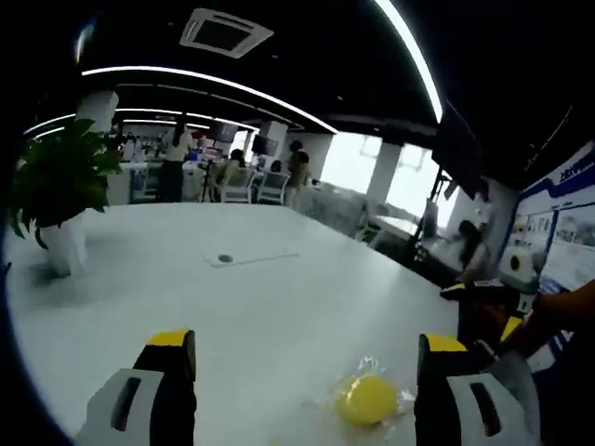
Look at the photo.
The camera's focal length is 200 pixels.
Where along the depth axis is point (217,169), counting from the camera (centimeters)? 258.9 cm
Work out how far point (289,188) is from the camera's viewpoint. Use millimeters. 3400 mm
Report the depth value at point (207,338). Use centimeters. 25.1 cm
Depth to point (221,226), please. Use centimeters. 67.7 cm
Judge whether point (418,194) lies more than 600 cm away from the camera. no
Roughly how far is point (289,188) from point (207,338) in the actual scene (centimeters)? 335.4 cm
